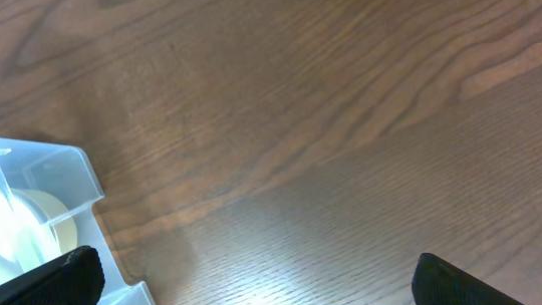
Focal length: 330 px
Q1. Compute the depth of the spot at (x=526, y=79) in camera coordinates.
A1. 30.9 centimeters

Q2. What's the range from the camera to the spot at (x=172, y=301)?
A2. 34.8 centimeters

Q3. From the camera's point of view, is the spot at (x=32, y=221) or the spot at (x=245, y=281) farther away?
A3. the spot at (x=245, y=281)

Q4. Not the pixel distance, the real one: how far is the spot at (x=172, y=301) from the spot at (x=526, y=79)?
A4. 41.4 centimeters

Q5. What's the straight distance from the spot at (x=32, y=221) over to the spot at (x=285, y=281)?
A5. 24.7 centimeters

